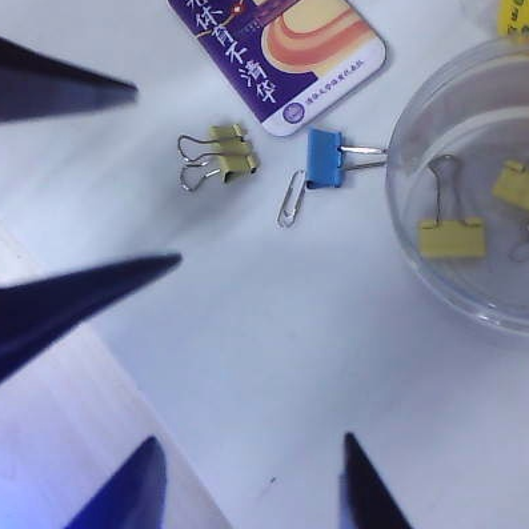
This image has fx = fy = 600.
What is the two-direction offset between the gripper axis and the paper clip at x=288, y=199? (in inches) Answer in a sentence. It's 0.2 inches left and 2.3 inches down.
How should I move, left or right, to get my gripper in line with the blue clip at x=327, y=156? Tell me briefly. Right, no doubt.
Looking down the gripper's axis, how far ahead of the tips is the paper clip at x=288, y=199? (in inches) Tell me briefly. 6.8 inches ahead.
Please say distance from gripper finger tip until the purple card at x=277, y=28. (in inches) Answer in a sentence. It measures 9.4 inches.
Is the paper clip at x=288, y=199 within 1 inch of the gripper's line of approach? No
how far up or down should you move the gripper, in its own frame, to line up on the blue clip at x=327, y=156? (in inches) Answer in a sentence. Go 1.6 inches down.
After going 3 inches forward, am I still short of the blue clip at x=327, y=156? Yes
